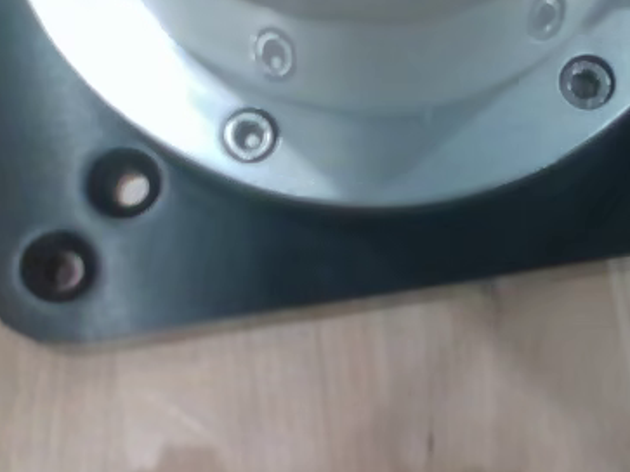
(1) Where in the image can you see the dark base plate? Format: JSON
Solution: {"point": [375, 259]}
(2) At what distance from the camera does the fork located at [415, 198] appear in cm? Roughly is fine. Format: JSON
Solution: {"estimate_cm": null}
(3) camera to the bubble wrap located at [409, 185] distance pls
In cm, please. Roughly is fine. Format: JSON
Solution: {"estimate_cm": null}
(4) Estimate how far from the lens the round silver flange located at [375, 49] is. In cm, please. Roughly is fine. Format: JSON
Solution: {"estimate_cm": 15}
